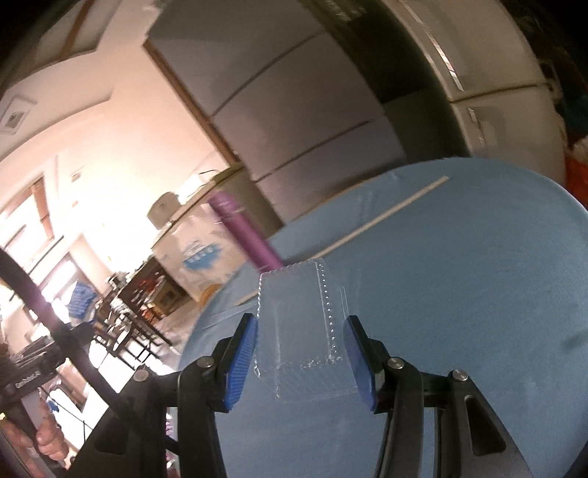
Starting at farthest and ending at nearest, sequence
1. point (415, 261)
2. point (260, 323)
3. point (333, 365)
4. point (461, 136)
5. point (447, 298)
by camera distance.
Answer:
point (461, 136) → point (415, 261) → point (447, 298) → point (260, 323) → point (333, 365)

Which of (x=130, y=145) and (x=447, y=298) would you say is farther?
(x=130, y=145)

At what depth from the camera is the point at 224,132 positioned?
735 mm

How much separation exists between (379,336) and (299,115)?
0.68 meters

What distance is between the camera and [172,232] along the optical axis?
1302mm

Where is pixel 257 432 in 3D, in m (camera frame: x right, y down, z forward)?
(-0.046, 0.210, 0.208)

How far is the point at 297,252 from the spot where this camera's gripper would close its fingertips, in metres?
0.41

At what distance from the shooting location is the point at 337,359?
0.331ft

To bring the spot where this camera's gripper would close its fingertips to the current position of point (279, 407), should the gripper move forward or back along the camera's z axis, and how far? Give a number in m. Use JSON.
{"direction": "forward", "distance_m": 0.098}

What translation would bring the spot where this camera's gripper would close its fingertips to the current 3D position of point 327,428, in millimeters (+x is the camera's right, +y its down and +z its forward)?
(30, 133, 47)

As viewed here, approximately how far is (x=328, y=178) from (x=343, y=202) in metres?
0.18

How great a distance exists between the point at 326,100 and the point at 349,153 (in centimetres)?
19.1

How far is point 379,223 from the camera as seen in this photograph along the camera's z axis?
420 mm

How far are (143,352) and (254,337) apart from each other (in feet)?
9.95

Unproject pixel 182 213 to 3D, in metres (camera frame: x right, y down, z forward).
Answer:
(-0.650, -0.253, 1.162)

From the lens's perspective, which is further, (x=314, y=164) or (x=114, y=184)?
(x=114, y=184)

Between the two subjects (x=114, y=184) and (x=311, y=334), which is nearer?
(x=311, y=334)

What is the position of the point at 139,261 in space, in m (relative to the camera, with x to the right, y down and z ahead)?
(-2.651, 0.072, 3.172)

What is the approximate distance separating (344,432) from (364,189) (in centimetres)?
58.0

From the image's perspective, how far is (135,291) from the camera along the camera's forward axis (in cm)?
191.3

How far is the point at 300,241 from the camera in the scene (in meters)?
0.57

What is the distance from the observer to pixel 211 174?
1545mm

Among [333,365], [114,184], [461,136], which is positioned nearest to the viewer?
[333,365]

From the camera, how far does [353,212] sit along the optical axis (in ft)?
1.72

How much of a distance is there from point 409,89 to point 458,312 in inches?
52.49

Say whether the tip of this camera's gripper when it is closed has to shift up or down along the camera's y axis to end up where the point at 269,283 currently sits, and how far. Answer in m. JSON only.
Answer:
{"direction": "up", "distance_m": 0.021}

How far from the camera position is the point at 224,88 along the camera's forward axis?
0.61m
